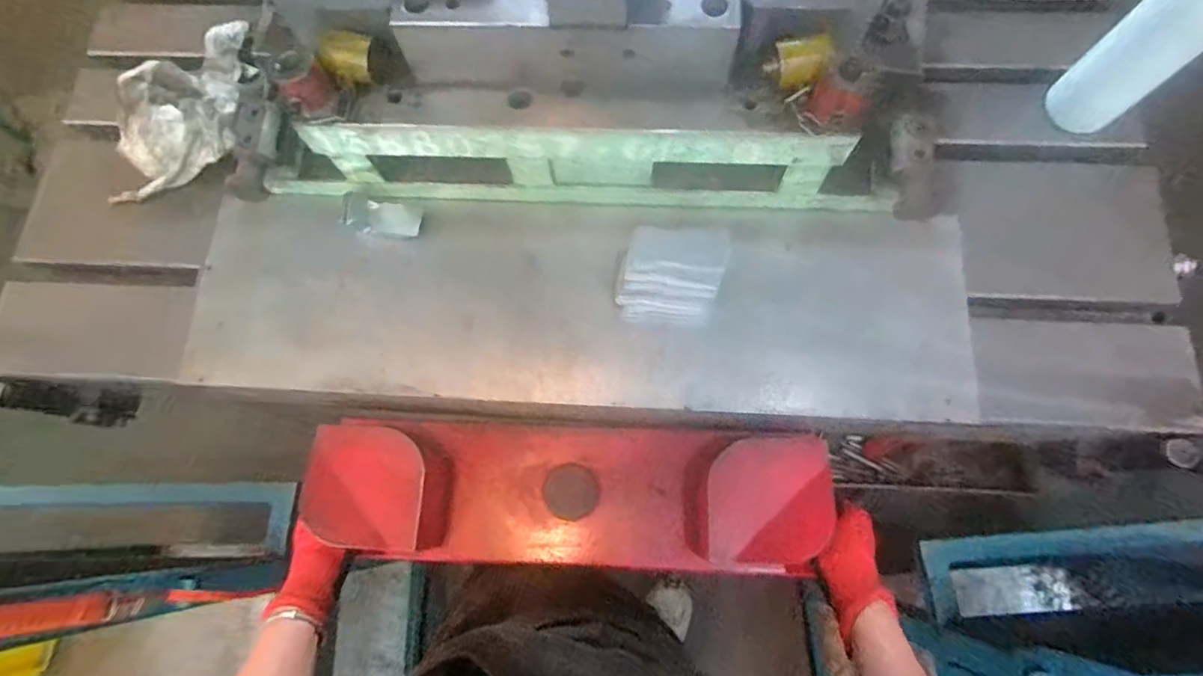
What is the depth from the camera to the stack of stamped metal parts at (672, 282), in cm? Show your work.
Edge pixels: (617, 275), (724, 275)
Physical size across the view ≈ 10.3 cm
Apparent size = 724 − 617 = 107 px
Focal length ≈ 580 px
Distance from the camera = focal length × physical size ÷ apparent size = 580 × 10.3 ÷ 107 = 55.8 cm
